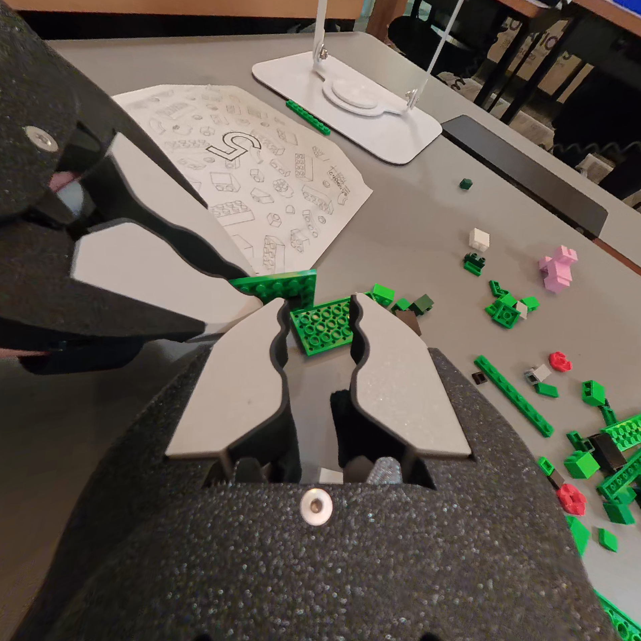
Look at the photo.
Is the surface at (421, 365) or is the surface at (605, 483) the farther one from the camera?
surface at (605, 483)
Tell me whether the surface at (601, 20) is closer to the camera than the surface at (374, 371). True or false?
false
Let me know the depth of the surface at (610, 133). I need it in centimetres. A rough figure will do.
109
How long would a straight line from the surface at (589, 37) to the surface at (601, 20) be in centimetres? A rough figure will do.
4
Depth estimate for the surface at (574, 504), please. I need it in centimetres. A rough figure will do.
16
